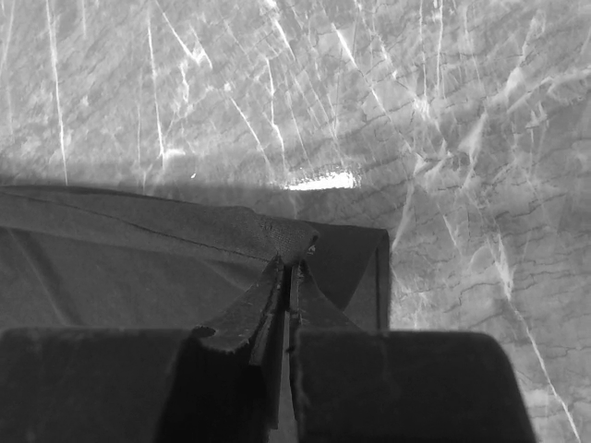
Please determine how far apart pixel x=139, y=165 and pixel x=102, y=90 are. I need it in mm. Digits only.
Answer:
67
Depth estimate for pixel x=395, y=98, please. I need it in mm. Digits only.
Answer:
182
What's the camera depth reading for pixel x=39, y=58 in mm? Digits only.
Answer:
304
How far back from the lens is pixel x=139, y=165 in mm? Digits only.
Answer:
270
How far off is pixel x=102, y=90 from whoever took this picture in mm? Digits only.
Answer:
275
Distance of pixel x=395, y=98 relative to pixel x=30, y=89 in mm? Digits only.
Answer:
321
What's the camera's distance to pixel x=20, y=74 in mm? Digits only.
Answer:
318
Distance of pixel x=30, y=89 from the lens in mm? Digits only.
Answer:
316
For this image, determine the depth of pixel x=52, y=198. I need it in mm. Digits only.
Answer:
288
